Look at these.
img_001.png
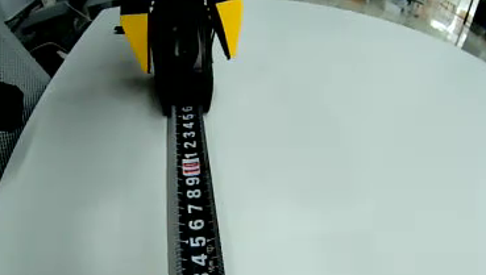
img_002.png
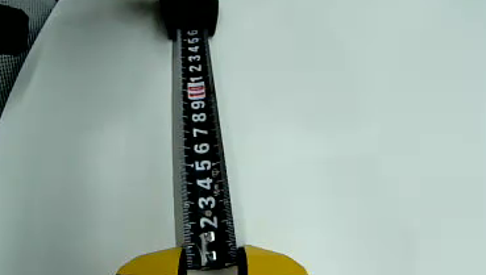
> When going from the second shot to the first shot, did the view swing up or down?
Up
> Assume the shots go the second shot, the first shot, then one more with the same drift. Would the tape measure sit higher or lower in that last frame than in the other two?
Lower
